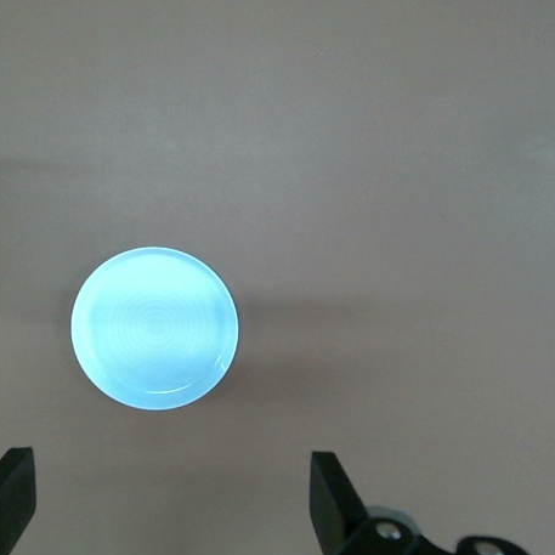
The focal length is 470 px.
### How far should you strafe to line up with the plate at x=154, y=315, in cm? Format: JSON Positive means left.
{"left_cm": 4.6}

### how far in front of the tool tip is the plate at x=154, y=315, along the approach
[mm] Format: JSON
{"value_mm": 372}

